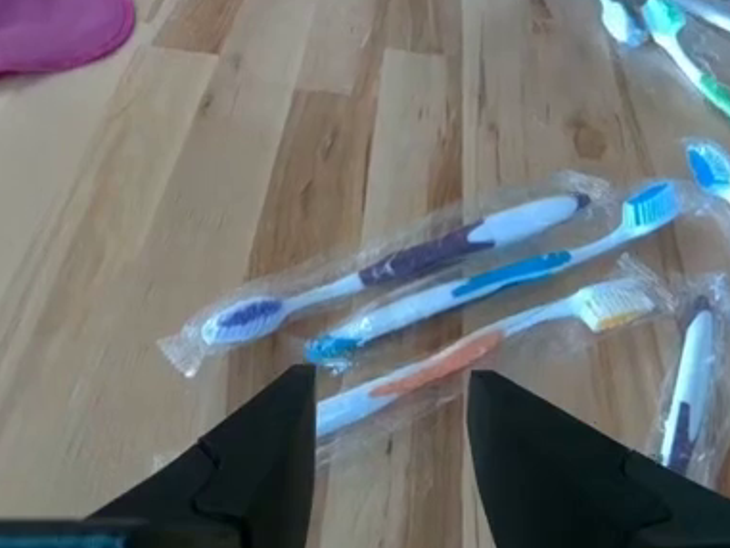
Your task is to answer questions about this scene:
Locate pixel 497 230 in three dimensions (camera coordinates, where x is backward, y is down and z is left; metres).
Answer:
(-0.269, -0.018, -0.056)

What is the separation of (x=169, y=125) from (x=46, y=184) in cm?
6.3

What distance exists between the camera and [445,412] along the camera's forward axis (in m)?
0.218

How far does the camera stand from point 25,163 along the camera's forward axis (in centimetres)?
27.0

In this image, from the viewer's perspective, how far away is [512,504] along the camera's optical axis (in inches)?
3.38

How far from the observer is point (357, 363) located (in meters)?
0.223

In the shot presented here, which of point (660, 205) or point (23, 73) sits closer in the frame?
point (660, 205)

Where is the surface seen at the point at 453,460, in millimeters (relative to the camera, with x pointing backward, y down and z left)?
(-207, 63, -29)

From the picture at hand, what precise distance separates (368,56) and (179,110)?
0.364ft

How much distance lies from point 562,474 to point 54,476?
17.3cm

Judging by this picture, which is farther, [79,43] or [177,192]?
[79,43]

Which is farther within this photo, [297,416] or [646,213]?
[646,213]

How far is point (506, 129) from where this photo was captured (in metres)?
0.321

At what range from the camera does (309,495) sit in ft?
0.312

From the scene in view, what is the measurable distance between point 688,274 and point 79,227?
25.8 cm

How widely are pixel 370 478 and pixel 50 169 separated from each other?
194 mm

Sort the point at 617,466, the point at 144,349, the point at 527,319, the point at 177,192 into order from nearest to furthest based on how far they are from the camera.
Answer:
the point at 617,466 < the point at 144,349 < the point at 527,319 < the point at 177,192

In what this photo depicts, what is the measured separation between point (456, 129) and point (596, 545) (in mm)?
272

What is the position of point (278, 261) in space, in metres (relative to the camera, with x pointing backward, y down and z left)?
(-0.252, -0.005, 0.035)

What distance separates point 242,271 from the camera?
0.247 m

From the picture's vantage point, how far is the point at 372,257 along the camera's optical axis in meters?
0.258

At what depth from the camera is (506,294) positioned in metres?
0.252

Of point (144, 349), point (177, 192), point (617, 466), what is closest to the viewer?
point (617, 466)
